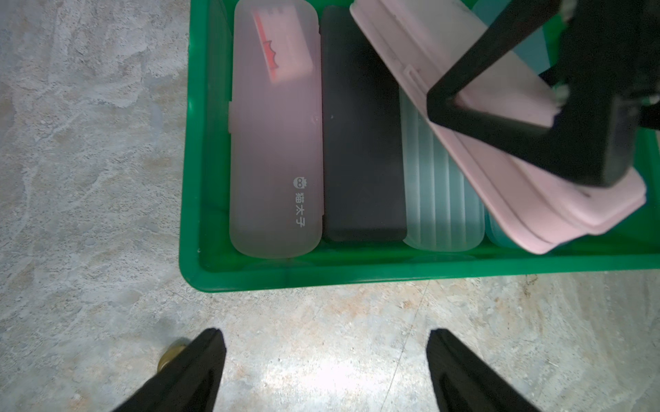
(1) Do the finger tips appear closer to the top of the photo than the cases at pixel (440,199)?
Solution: no
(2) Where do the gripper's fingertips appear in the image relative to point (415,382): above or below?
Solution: above
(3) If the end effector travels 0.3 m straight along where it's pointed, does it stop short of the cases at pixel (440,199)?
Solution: no
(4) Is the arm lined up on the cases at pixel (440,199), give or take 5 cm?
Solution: no
